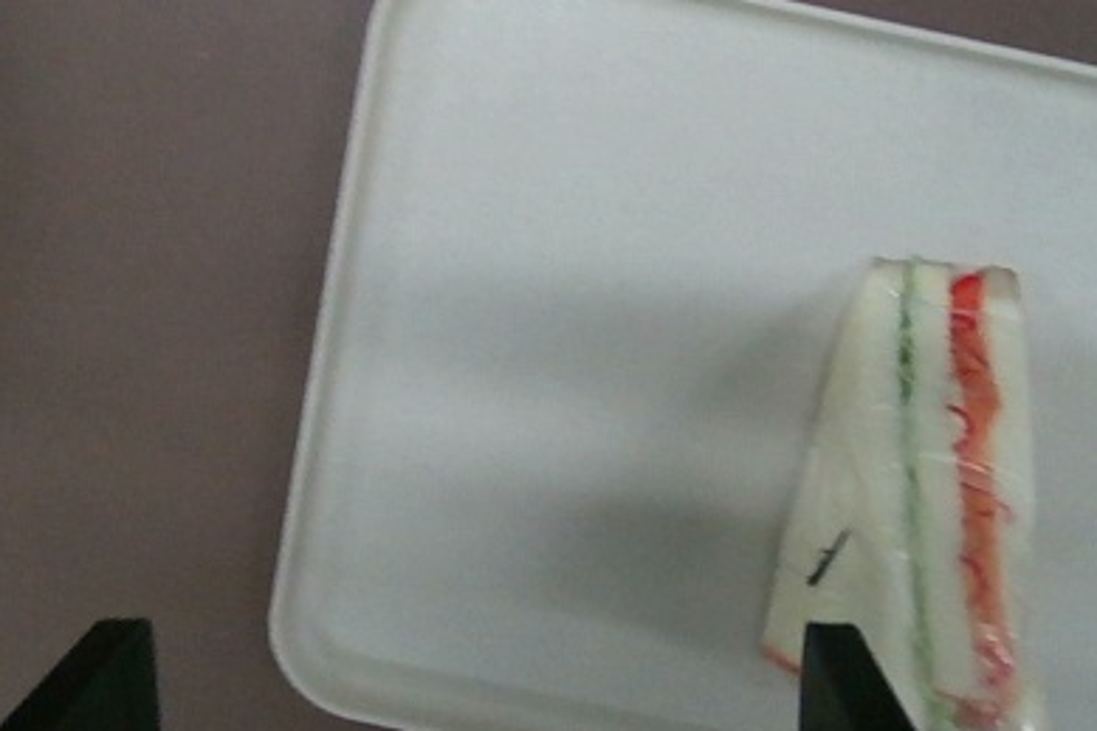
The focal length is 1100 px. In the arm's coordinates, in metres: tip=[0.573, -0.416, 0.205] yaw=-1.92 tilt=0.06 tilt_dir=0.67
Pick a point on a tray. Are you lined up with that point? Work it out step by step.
Tray: pixel (587, 357)
Where the gripper would land: (558, 362)
Error right in the image ≈ 0.010 m
Error up in the image ≈ 0.002 m
Image right, in the arm's axes = (cos(yaw), sin(yaw)) = (cos(-1.92), sin(-1.92)) = (-0.342, -0.940)
Image up, in the arm's axes = (-sin(yaw), cos(yaw)) = (0.940, -0.342)
Move = error right × image right + error up × image up = 0.010 × (-0.342, -0.940) + 0.002 × (0.940, -0.342) = (-0.002, -0.010) m
Goal = tip + move = (0.573, -0.416) + (-0.002, -0.010) = (0.571, -0.426) m
Distance to move = √((-0.002)² + (-0.010)²) = 0.010 m
Lined up (within 0.02 m)? 0.010 < 0.02, so yes
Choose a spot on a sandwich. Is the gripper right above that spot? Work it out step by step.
Sandwich: pixel (926, 467)
Where the gripper would land: (558, 362)
Error right in the image ≈ 0.102 m
Error up in the image ≈ -0.015 m
Image right, in the arm's axes = (cos(yaw), sin(yaw)) = (cos(-1.92), sin(-1.92)) = (-0.342, -0.940)
Image up, in the arm's axes = (-sin(yaw), cos(yaw)) = (0.940, -0.342)
Move = error right × image right + error up × image up = 0.102 × (-0.342, -0.940) + (-0.015) × (0.940, -0.342) = (-0.049, -0.091) m
Goal = tip + move = (0.573, -0.416) + (-0.049, -0.091) = (0.524, -0.507) m
Distance to move = √((-0.049)² + (-0.091)²) = 0.103 m
Lined up (within 0.02 m)? 0.103 ≥ 0.02, so no
